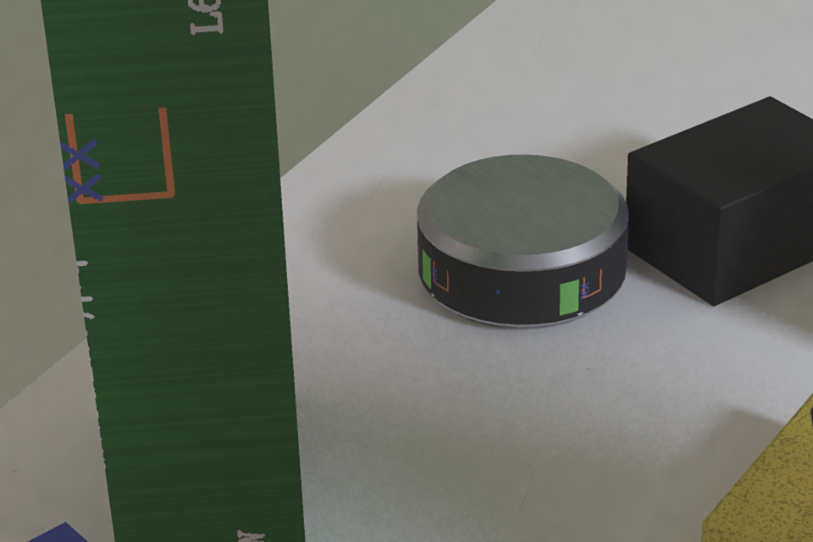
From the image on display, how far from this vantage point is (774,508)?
0.667 m

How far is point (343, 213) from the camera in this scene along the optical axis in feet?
2.876

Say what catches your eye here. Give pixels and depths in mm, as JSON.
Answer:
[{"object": "box", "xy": [726, 201], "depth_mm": 788}]

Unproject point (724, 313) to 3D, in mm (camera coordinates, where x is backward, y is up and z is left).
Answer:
(-807, -17, -126)

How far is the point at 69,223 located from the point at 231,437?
2.112 meters

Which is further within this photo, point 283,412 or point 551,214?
point 551,214

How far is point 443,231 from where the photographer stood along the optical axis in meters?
0.797

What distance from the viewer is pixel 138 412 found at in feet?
1.727

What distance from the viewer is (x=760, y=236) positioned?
0.807 meters

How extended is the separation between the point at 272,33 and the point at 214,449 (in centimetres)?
254.6

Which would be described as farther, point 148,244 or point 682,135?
point 682,135

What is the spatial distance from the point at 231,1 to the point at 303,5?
2681 mm

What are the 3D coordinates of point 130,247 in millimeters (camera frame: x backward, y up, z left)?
(-499, 6, 68)

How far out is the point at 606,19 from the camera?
102.6cm

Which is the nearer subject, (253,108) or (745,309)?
(253,108)

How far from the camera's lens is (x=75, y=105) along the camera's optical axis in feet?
1.561

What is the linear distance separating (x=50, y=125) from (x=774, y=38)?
1.944 m

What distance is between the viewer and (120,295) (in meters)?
0.506
